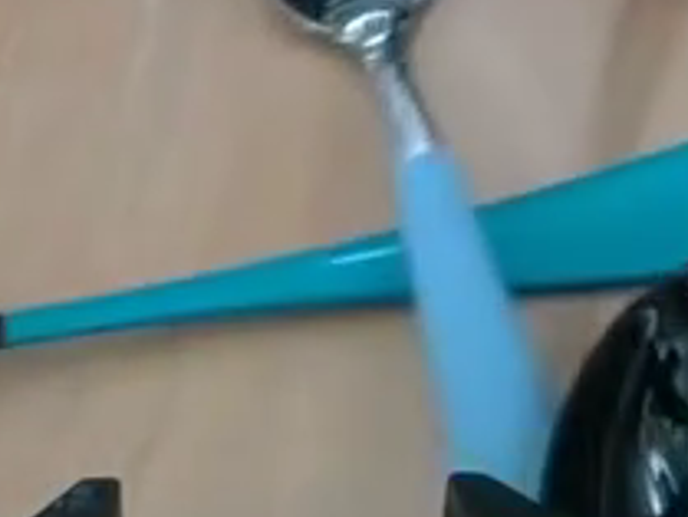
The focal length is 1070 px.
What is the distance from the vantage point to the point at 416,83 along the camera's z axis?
159 millimetres

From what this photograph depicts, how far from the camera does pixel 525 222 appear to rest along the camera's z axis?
0.144m

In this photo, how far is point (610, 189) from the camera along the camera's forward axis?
142mm

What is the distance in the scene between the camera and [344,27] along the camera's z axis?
0.162 m

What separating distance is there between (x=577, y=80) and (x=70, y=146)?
0.243ft

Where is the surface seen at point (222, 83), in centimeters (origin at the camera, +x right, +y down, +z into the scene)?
(-1.9, -2.6, 16.4)

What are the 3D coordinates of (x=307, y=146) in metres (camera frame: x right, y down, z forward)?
(-0.006, -0.016, 0.157)

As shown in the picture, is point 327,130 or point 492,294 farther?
point 327,130

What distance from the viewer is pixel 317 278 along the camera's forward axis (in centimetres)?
14.3

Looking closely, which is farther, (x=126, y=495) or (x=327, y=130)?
(x=327, y=130)

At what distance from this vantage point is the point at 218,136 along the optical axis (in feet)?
0.525

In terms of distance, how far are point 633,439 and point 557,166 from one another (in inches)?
1.96

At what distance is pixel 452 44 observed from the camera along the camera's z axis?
0.162 meters

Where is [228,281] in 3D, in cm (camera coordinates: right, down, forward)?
(-1.6, 0.3, 14.3)

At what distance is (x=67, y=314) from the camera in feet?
0.470

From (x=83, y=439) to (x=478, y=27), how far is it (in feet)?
0.268

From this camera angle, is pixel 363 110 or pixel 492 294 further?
pixel 363 110

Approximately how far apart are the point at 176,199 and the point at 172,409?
33 mm

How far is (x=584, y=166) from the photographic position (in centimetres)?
15.0

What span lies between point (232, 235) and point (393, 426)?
0.036 m

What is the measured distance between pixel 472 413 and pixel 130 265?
5.4 centimetres
